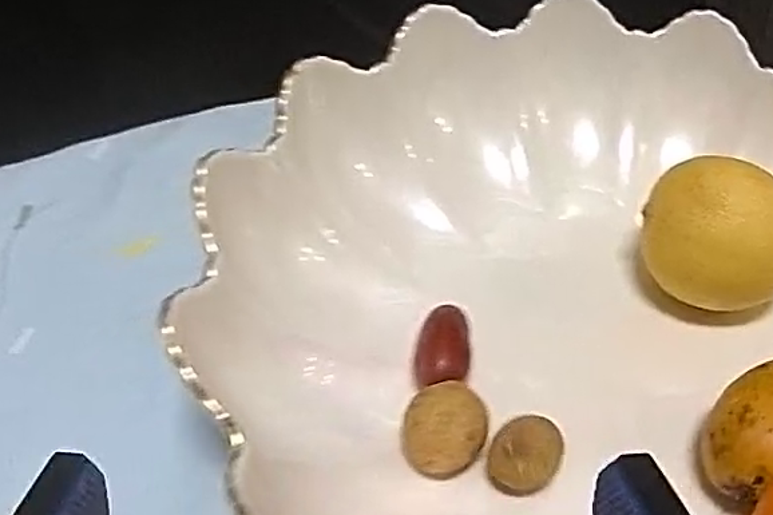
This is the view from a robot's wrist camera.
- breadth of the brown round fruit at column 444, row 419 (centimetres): 2.5
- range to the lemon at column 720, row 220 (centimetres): 25.6
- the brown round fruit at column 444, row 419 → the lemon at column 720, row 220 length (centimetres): 11.5
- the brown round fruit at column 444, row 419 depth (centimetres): 23.7
